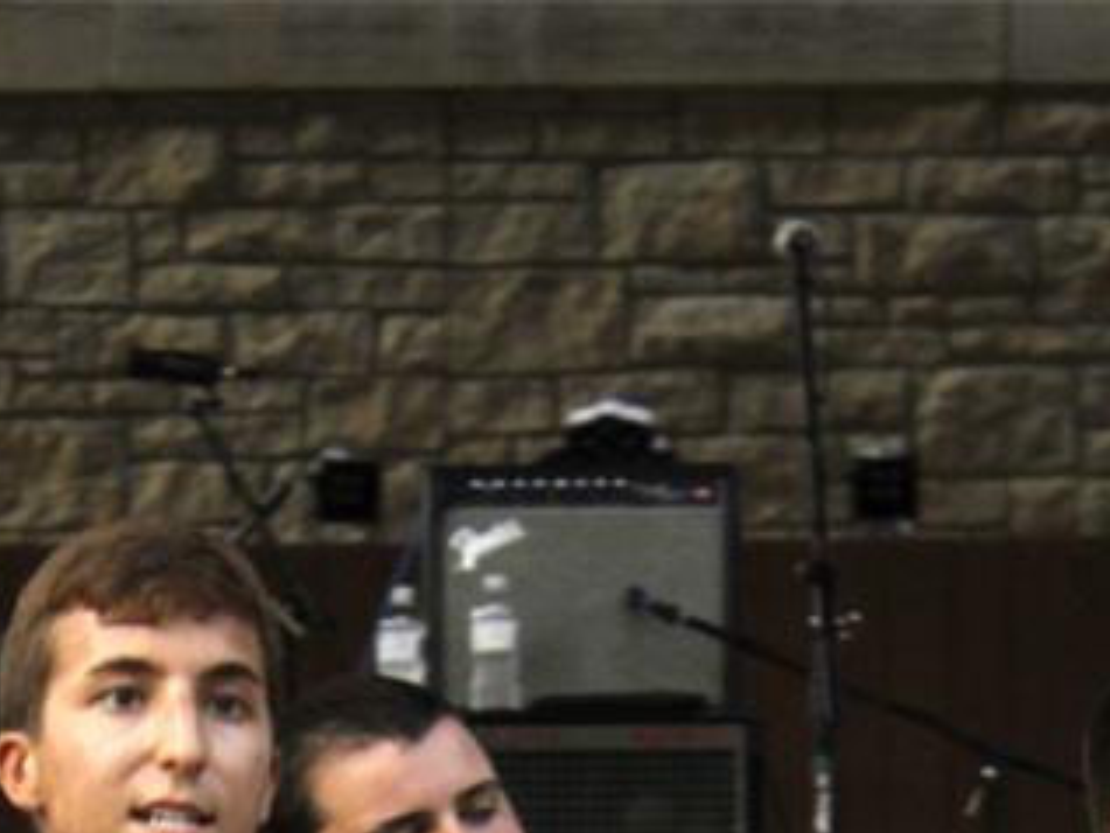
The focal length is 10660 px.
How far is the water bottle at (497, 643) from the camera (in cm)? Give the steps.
Edges: (494, 571), (494, 714)
Actual span: about 25.7 cm
Span in the image = 714 - 571 = 143 px
Depth = focal length * actual span / span in the image = 10660 * 25.7 / 143 = 1915.8 cm
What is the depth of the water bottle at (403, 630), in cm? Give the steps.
Edges: (399, 576), (400, 681)
Actual span: about 21.5 cm
Span in the image = sqrt((400 - 399)^2 + (681 - 576)^2) = 105 px
Depth = focal length * actual span / span in the image = 10660 * 21.5 / 105 = 2182.8 cm
